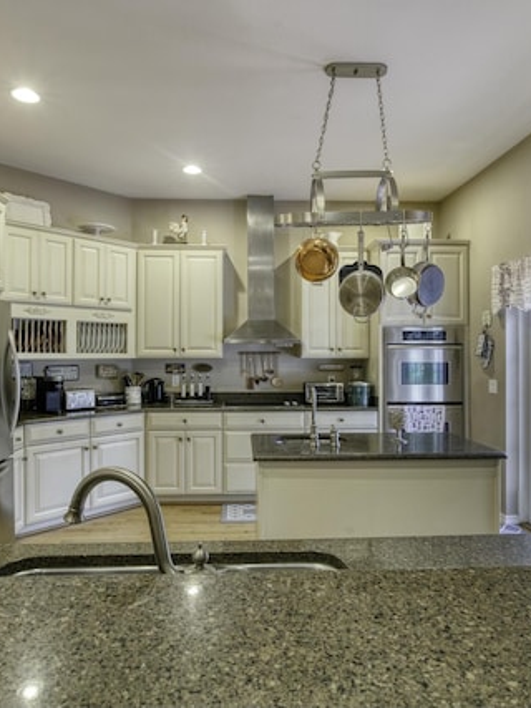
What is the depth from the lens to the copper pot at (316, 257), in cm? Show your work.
Opposite edges: (316, 235), (316, 284)
Actual span across the line of sight ≈ 24.9 cm
Span in pixels = 284 - 235 = 49 px
Focal length ≈ 480 px
Depth = focal length × actual span / span in pixels = 480 × 24.9 / 49 = 243.9 cm
